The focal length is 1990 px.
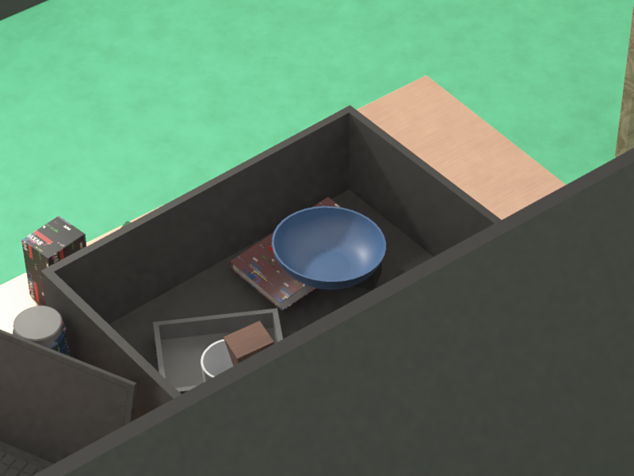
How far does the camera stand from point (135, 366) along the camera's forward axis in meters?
2.83

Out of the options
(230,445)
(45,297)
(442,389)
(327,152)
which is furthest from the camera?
(327,152)

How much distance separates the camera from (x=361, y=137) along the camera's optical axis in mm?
3223

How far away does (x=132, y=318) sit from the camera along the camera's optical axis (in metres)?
3.12

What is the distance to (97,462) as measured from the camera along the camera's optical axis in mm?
2174

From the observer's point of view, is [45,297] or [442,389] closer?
[442,389]

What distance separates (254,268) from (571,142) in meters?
1.52

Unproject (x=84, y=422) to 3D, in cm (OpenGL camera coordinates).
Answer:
(-33.0, -26.1, -282.7)

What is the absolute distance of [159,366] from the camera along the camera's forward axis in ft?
9.83

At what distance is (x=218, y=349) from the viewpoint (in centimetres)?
293.2

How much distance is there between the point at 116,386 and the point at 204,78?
1.97 metres

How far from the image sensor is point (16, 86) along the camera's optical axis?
4.65 meters

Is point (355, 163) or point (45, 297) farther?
point (355, 163)

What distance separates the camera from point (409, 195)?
10.457ft

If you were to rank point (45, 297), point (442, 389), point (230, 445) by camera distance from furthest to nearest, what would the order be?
point (45, 297) → point (442, 389) → point (230, 445)

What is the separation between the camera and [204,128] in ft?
14.87

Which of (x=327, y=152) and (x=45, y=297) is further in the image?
(x=327, y=152)

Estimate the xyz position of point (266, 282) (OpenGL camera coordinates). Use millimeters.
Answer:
(-79, -69, -3117)

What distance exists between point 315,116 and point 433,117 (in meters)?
1.11

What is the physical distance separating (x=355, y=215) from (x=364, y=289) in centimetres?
12.2

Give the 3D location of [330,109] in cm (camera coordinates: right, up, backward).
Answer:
(3.2, 29.4, -457.5)

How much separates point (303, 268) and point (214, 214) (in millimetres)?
169

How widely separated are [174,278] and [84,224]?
118.2 cm
